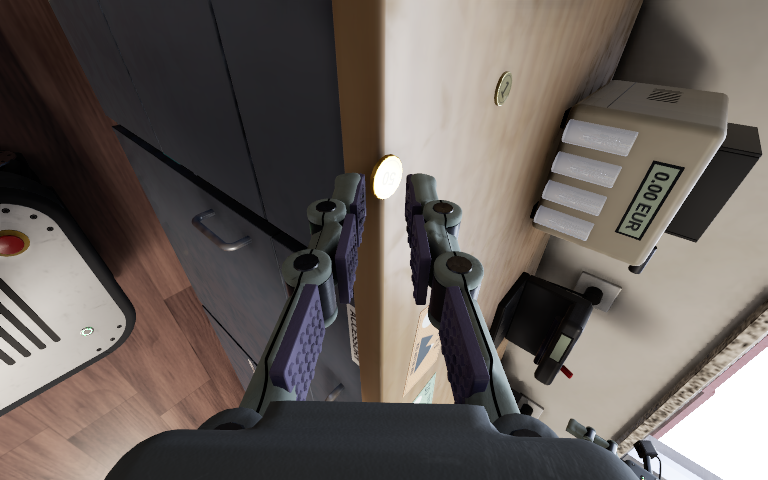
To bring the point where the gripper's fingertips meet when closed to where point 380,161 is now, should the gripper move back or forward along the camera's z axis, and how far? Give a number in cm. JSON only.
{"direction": "forward", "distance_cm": 2.0}

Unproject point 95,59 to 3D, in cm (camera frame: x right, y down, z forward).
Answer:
(-46.5, -29.1, 51.7)

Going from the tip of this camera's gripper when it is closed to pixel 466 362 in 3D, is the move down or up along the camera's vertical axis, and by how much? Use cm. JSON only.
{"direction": "down", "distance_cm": 3.9}

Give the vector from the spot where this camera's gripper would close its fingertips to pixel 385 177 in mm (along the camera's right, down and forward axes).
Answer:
(0, -22, 27)

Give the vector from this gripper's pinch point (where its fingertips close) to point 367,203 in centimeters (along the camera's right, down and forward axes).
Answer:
(-1.0, -1.0, 4.4)

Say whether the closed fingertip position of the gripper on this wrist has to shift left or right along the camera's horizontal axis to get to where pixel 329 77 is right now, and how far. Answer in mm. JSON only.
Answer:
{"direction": "left", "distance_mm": 33}

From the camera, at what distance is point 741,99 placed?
466 millimetres

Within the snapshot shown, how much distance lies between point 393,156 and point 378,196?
22 mm

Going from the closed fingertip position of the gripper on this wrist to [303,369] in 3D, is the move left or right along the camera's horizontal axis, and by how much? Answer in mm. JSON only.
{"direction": "left", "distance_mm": 21}

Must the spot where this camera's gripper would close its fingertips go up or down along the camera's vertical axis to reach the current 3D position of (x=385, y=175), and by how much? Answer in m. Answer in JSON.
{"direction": "up", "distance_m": 0.023}

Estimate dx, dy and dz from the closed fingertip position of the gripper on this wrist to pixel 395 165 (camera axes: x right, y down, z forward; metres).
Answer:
(0.006, -0.028, 0.029)

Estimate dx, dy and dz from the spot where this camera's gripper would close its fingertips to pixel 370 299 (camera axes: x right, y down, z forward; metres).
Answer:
(-0.010, 0.054, 0.093)

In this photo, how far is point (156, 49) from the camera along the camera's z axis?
34.0cm

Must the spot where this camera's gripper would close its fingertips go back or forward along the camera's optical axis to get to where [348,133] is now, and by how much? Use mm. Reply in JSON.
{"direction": "forward", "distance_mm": 28}

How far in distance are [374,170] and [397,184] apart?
0.072ft

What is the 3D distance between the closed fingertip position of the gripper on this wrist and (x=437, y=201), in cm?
2.5

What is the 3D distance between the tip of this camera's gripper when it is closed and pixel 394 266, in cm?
8.5

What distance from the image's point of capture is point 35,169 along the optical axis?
687mm

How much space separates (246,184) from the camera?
1.134 ft

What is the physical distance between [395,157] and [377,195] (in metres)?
0.022
